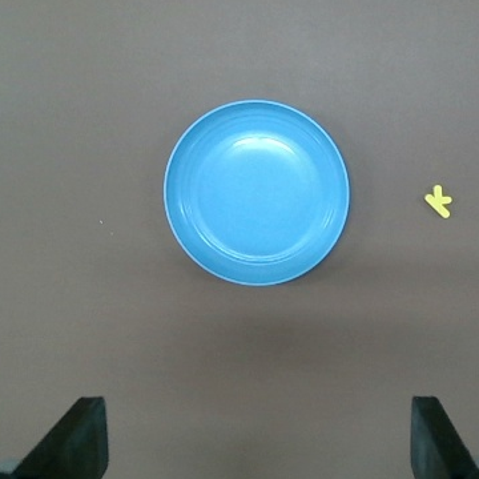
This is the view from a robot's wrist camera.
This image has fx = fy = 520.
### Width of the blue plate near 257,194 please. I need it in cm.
19.8 cm

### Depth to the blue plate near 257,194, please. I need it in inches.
22.2 in

